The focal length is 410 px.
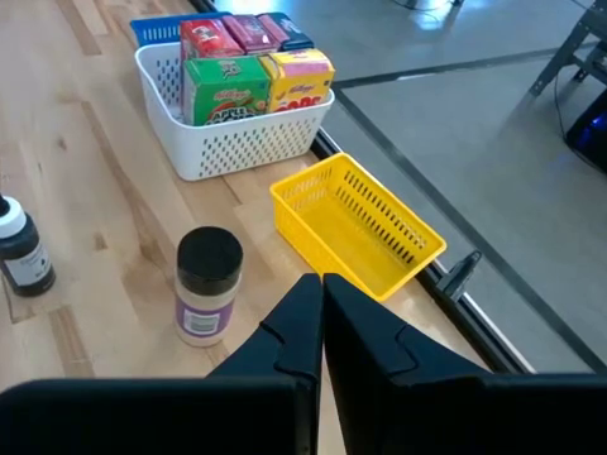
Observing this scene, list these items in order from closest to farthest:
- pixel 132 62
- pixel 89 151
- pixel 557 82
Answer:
pixel 89 151 → pixel 132 62 → pixel 557 82

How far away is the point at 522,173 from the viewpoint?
2110 millimetres

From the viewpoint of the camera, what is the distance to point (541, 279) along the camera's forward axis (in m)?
1.68

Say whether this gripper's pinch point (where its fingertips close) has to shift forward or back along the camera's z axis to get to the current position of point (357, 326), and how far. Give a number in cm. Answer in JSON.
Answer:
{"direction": "back", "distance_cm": 3.3}

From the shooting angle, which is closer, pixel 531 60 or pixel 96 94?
pixel 96 94

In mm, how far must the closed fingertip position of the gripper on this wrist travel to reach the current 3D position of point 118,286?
307

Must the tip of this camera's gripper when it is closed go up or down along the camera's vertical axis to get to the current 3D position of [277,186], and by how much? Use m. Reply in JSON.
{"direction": "up", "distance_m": 0.058}

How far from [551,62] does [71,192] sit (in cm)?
297.3

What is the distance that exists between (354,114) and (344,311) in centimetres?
211.6

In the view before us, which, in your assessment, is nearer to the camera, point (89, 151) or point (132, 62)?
point (89, 151)

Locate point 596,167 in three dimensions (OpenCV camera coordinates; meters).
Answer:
(1.601, -0.329, 2.297)

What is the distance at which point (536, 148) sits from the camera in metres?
2.28

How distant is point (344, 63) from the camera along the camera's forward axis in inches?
93.81

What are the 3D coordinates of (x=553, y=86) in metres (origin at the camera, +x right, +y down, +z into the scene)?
(1.673, -0.946, 2.806)

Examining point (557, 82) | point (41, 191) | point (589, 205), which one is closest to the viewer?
point (41, 191)

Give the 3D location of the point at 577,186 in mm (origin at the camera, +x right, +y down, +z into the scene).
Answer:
(1395, -209, 2139)

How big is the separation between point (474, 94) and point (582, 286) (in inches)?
51.74

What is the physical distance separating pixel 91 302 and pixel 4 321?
0.211 ft

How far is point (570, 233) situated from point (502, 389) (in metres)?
2.21

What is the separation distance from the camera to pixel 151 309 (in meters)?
0.36

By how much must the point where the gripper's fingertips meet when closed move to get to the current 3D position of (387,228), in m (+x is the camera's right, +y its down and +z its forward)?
(0.082, -0.018, 0.337)

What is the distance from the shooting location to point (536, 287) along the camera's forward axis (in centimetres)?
164.6

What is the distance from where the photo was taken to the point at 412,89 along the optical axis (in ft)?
7.83

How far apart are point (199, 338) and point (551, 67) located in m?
2.98

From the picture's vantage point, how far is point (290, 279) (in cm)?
40.9

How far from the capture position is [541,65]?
297.3 centimetres

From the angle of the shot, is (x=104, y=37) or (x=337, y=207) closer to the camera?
(x=337, y=207)
